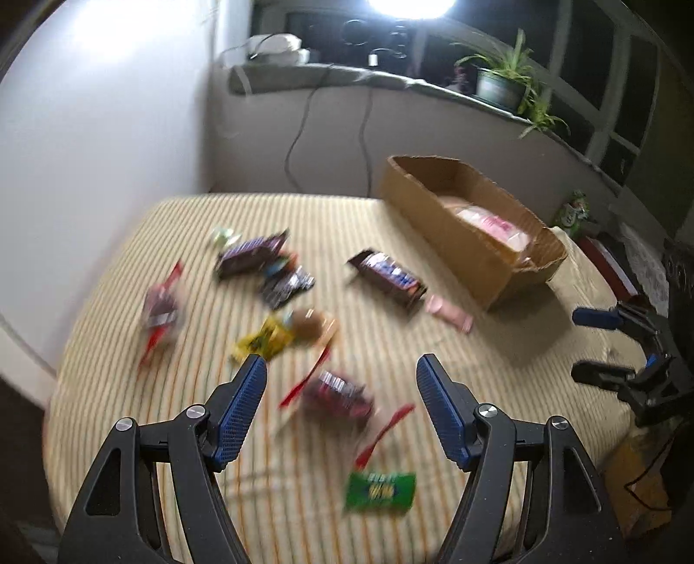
the striped cloth at column 347, row 228 distance from lens	31.5 centimeters
depth to the spot at pixel column 376, row 149	59.6 centimeters
camera depth of the spot at pixel column 250, row 129	52.4 centimeters
deeper object, the spot at pixel column 489, row 369 vs the spot at pixel column 136, row 181	the spot at pixel column 136, row 181
the spot at pixel column 248, row 378 camera depth	9.4 centimeters
lens-to-spot at pixel column 296, row 451 distance	14.5 centimeters
camera depth of the spot at pixel column 469, row 88	93.9 centimeters
straight-line distance the spot at pixel column 136, row 181 to the striped cloth at column 347, row 228	32.6 centimeters
